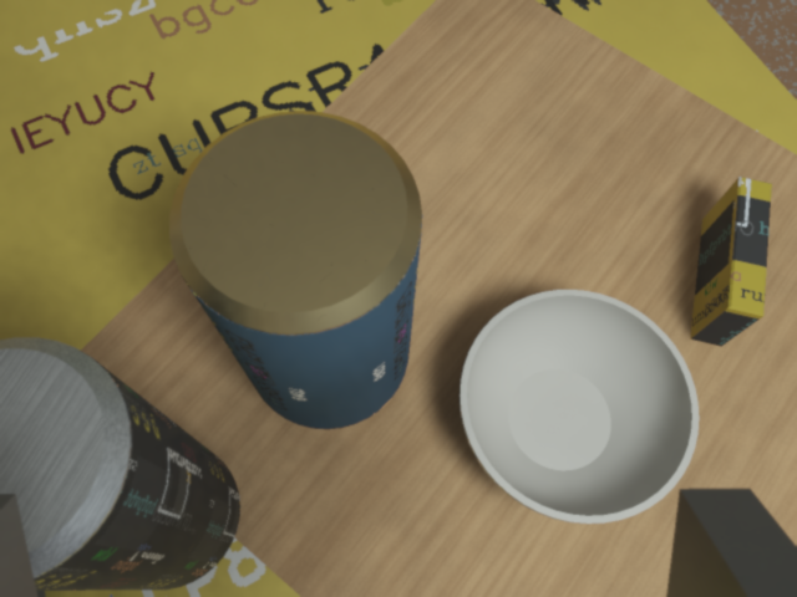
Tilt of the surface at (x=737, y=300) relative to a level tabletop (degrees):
2
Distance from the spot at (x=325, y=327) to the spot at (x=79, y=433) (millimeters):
59
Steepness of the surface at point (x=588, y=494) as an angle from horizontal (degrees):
47
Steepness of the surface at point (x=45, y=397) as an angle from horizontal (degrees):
0
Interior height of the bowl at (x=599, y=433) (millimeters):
31
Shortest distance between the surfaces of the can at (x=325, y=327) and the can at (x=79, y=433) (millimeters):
27
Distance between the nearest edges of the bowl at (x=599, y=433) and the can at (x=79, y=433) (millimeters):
85
